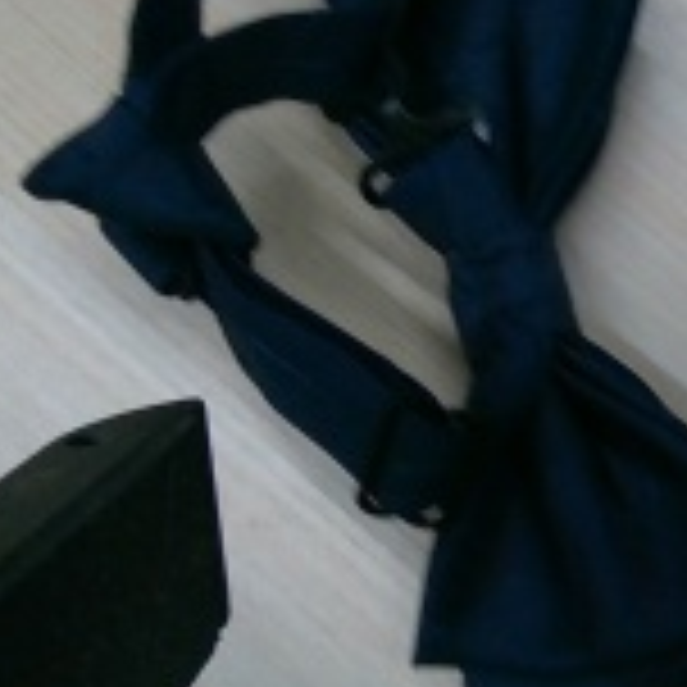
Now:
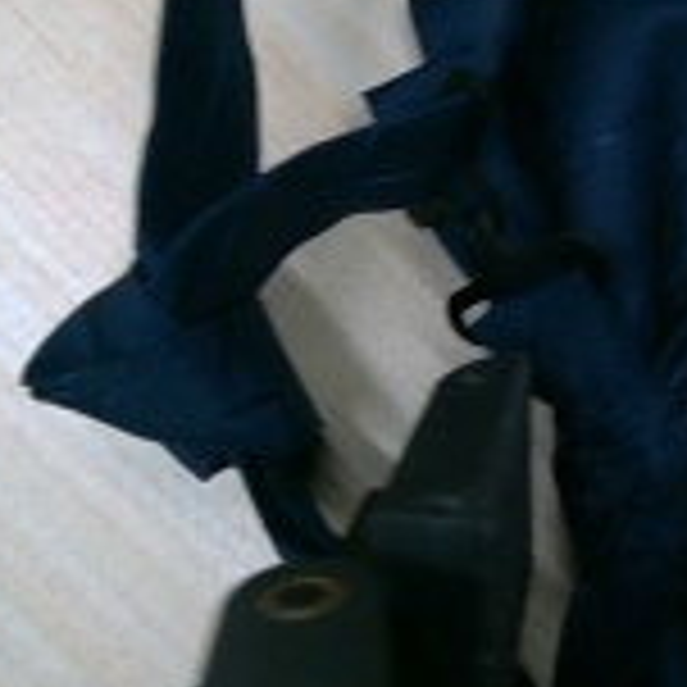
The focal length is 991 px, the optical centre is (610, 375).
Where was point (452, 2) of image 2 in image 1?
out of view
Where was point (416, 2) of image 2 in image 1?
out of view
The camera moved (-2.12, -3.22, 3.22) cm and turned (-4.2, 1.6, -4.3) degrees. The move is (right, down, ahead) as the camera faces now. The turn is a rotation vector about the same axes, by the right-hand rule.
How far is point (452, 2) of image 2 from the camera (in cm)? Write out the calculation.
Match in image 1: out of view, so can't triangulate
Depth ≈ 11.5 cm
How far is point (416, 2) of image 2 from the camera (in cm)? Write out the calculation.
Match in image 1: out of view, so can't triangulate
Depth ≈ 11.7 cm
